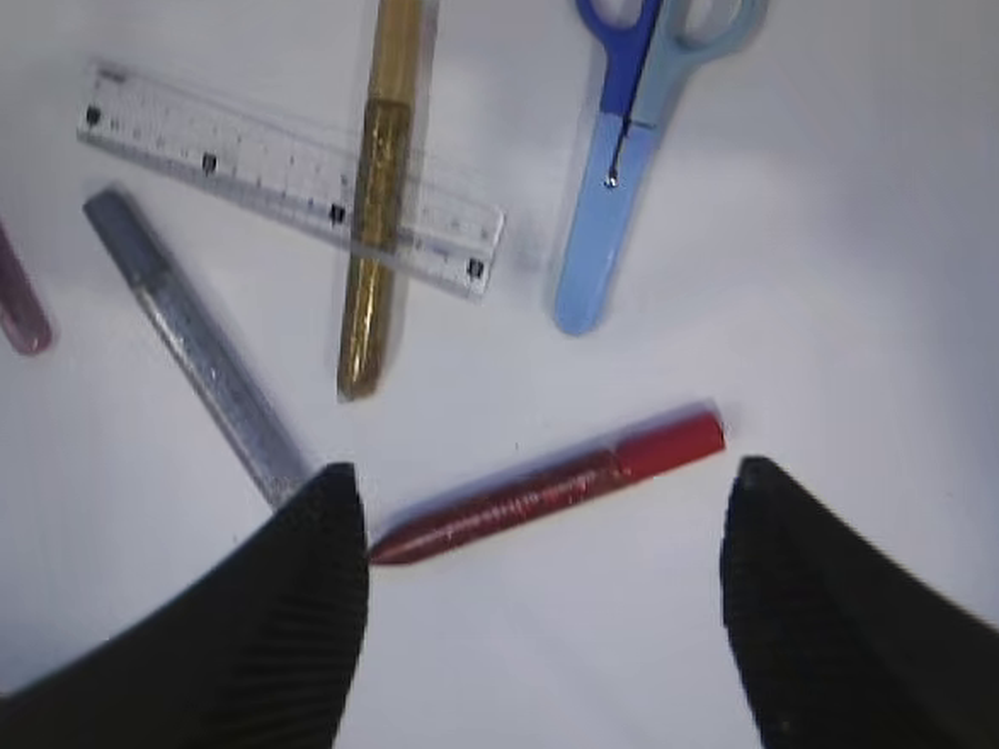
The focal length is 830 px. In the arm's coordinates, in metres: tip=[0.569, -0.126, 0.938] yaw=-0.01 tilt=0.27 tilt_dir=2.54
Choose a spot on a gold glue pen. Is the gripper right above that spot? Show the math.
Gold glue pen: pixel (378, 188)
Where the gripper would land: (638, 263)
Error right in the picture ≈ -0.081 m
Error up in the picture ≈ 0.022 m
Picture right, in the arm's axes = (cos(yaw), sin(yaw)) = (cos(-0.01), sin(-0.01)) = (1.000, -0.010)
Picture up, in the arm's axes = (-sin(yaw), cos(yaw)) = (0.010, 1.000)
Move = error right × picture right + error up × picture up = -0.081 × (1.000, -0.010) + 0.022 × (0.010, 1.000) = (-0.081, 0.023) m
Target = tip + move = (0.569, -0.126) + (-0.081, 0.023) = (0.488, -0.103) m
Distance to move = √((-0.081)² + 0.023²) = 0.084 m
Lined up (within 0.02 m)? 0.084 ≥ 0.02, so no
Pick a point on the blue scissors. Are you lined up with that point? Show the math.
Blue scissors: pixel (633, 121)
Where the gripper would land: (638, 263)
Error right in the picture ≈ -0.002 m
Error up in the picture ≈ 0.043 m
Picture right, in the arm's axes = (cos(yaw), sin(yaw)) = (cos(-0.01), sin(-0.01)) = (1.000, -0.010)
Picture up, in the arm's axes = (-sin(yaw), cos(yaw)) = (0.010, 1.000)
Move = error right × picture right + error up × picture up = -0.002 × (1.000, -0.010) + 0.043 × (0.010, 1.000) = (-0.002, 0.043) m
Target = tip + move = (0.569, -0.126) + (-0.002, 0.043) = (0.567, -0.083) m
Distance to move = √((-0.002)² + 0.043²) = 0.043 m
Lined up (within 0.02 m)? 0.043 ≥ 0.02, so no
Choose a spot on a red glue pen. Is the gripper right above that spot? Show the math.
Red glue pen: pixel (548, 484)
Where the gripper would land: (638, 263)
Error right in the picture ≈ -0.024 m
Error up in the picture ≈ -0.070 m
Picture right, in the arm's axes = (cos(yaw), sin(yaw)) = (cos(-0.01), sin(-0.01)) = (1.000, -0.010)
Picture up, in the arm's axes = (-sin(yaw), cos(yaw)) = (0.010, 1.000)
Move = error right × picture right + error up × picture up = -0.024 × (1.000, -0.010) + (-0.070) × (0.010, 1.000) = (-0.025, -0.070) m
Target = tip + move = (0.569, -0.126) + (-0.025, -0.070) = (0.544, -0.196) m
Distance to move = √((-0.025)² + (-0.070)²) = 0.074 m
Lined up (within 0.02 m)? 0.074 ≥ 0.02, so no
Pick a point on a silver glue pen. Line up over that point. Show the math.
Silver glue pen: pixel (201, 346)
Where the gripper would land: (638, 263)
Error right in the picture ≈ -0.148 m
Error up in the picture ≈ -0.034 m
Picture right, in the arm's axes = (cos(yaw), sin(yaw)) = (cos(-0.01), sin(-0.01)) = (1.000, -0.010)
Picture up, in the arm's axes = (-sin(yaw), cos(yaw)) = (0.010, 1.000)
Move = error right × picture right + error up × picture up = -0.148 × (1.000, -0.010) + (-0.034) × (0.010, 1.000) = (-0.148, -0.033) m
Target = tip + move = (0.569, -0.126) + (-0.148, -0.033) = (0.421, -0.159) m
Distance to move = √((-0.148)² + (-0.033)²) = 0.152 m
Lined up before the move (within 0.02 m)? 0.152 ≥ 0.02, so no
